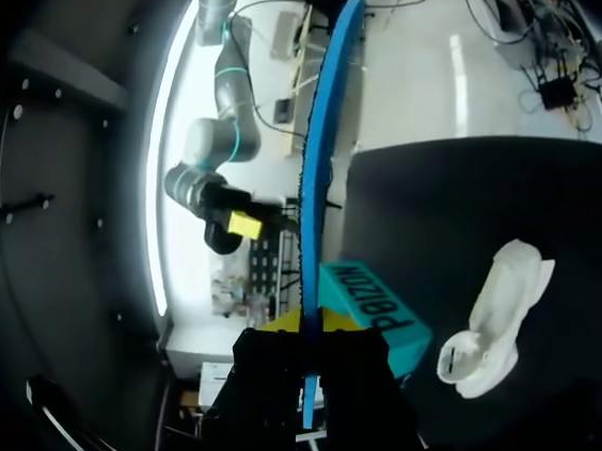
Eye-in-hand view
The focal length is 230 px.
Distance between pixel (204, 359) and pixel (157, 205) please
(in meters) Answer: 2.435 meters or so.
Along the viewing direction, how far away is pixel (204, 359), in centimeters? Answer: Around 284.2 centimeters.
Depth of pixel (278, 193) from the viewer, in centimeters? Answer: 306.7 centimeters from the camera.
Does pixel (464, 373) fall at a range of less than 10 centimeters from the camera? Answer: No
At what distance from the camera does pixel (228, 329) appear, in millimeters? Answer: Approximately 3425 millimeters.
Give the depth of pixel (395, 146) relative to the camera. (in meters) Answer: 0.582 meters from the camera.
